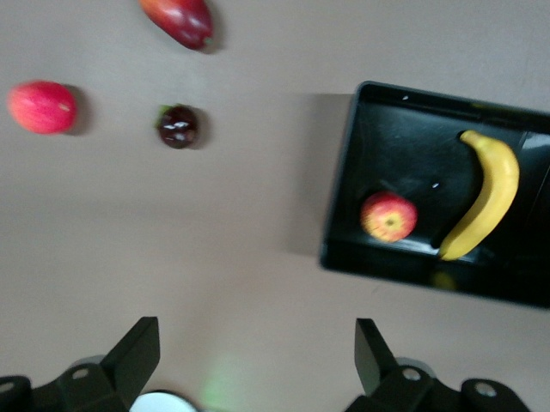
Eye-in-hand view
**Question:** If this photo were flipped top-to-bottom, would the small dark red fruit at (178, 122) be to the right or left of the red apple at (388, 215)?
**Answer:** left

**Question:** Between the red apple and the small dark red fruit at (178, 122), which would min() with key set to pixel x return, the red apple or the small dark red fruit at (178, 122)?
**Answer:** the small dark red fruit

